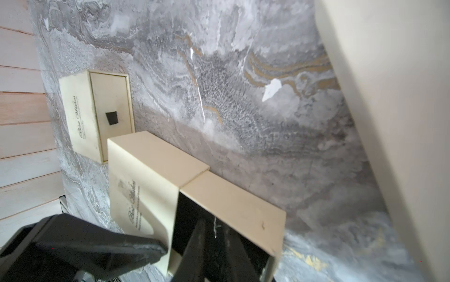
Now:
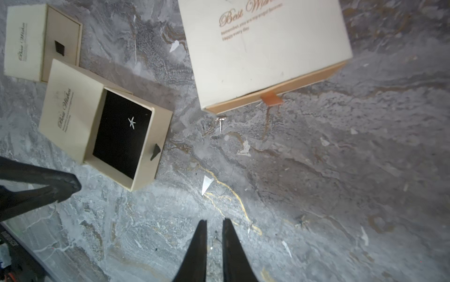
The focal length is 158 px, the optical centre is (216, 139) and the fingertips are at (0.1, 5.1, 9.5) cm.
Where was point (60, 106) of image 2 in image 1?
[127, 198]
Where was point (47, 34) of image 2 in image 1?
[97, 107]
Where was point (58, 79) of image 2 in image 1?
[119, 167]
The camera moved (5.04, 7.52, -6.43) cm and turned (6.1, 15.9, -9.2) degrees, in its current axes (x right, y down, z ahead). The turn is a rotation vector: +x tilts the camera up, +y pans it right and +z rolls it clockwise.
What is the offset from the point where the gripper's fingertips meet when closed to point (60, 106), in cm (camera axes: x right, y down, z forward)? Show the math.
In image 1: (127, 198)
Lens distortion: small
Without the rotation = (127, 198) rotated by (-6.1, -15.9, 9.2) degrees = (35, 212)
Shift in y = 212 - 106 = 106 px
Pixels from centre = 212 - 139 = 73 px
Depth = (focal length · move down - pixels from centre · move ahead) / shift = (158 · 7.52 - 73 · (-6.43)) / 106 = (1188.16 - (-469.39)) / 106 = 1657.55 / 106 = 15.6 cm
Right of the camera ≈ -15.4 cm
Down from the camera ≈ -3.0 cm
Offset = (right, down, depth) - fingertips = (-15.4, -3.0, 15.6) - (0.1, 5.1, 9.5) = (-15.5, -8.1, 6.1) cm
Between the fingers? no
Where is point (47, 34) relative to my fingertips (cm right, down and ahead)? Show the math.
In image 1: (97, 107)
Lens distortion: small, but non-square pixels can throw off triangulation
Depth ≈ 17.4 cm
Right of the camera ≈ -18.7 cm
Down from the camera ≈ -10.8 cm
Offset = (right, down, depth) - fingertips = (-18.7, -10.8, 17.4) - (0.1, 5.1, 9.5) = (-18.8, -15.9, 7.9) cm
Between the fingers? no
